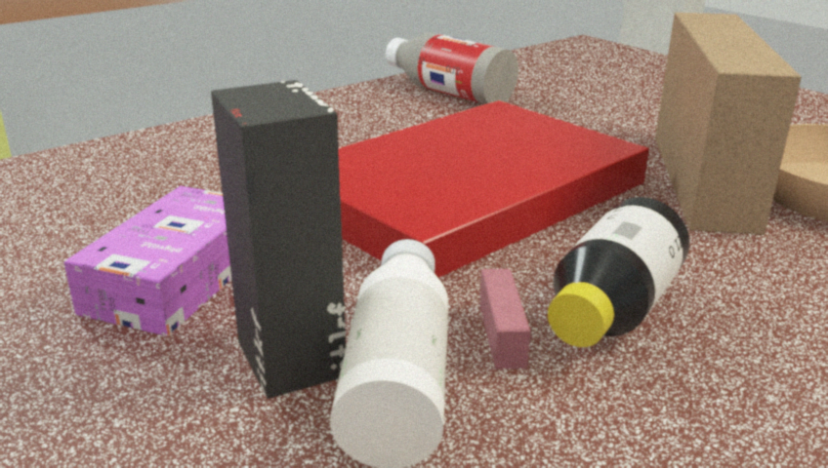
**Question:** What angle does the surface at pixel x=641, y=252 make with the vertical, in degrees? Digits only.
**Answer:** 57

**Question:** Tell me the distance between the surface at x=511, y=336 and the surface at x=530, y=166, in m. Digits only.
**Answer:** 0.203

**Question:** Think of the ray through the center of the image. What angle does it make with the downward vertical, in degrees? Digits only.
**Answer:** 63

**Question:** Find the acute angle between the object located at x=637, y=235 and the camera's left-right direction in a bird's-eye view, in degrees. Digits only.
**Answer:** 57

